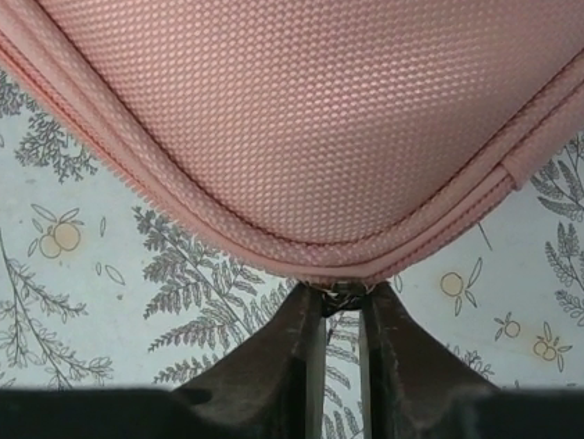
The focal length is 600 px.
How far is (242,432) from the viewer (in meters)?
0.044

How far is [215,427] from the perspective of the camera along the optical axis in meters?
0.043

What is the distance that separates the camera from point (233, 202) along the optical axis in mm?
118

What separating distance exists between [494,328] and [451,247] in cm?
3.4

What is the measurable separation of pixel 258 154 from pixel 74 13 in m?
0.041

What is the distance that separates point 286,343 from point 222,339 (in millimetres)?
131

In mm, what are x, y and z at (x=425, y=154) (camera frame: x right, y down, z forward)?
(26, -12, 113)

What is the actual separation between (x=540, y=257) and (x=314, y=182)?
0.125m

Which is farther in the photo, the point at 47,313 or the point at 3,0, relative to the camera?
the point at 47,313

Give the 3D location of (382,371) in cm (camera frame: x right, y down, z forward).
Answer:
(1.3, 2.2, 8.6)

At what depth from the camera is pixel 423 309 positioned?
21.3 centimetres

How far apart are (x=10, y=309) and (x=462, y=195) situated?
18.3cm

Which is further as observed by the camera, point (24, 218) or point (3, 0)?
point (24, 218)

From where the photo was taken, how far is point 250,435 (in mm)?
46

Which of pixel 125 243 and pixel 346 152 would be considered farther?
pixel 125 243

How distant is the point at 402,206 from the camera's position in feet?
0.381

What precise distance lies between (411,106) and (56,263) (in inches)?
6.42

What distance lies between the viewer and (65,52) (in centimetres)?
11.3

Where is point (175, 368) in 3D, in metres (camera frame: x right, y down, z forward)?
(-0.043, 0.055, 0.228)

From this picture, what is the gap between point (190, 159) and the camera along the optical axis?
116 millimetres

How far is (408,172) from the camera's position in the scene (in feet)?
0.371
